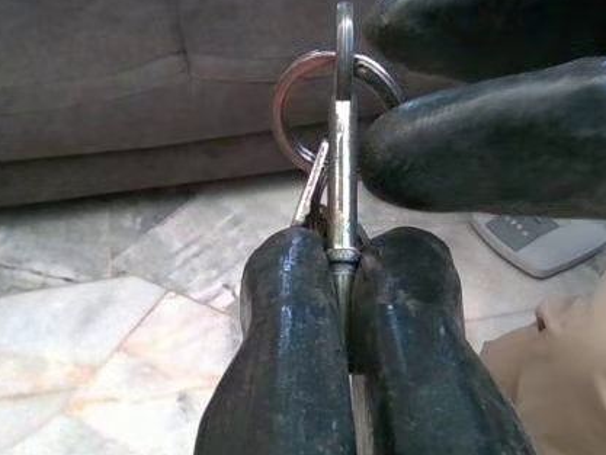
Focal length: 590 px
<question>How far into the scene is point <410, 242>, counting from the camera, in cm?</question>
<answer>Its depth is about 9.9 centimeters.</answer>
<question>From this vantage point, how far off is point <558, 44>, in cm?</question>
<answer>Close to 14.9 centimeters.</answer>
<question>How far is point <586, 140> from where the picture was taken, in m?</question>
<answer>0.090 meters from the camera.</answer>
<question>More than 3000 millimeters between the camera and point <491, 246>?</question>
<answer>nope</answer>
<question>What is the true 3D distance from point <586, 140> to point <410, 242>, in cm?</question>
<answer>My estimate is 3.1 centimeters.</answer>
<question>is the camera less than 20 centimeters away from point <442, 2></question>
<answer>yep</answer>
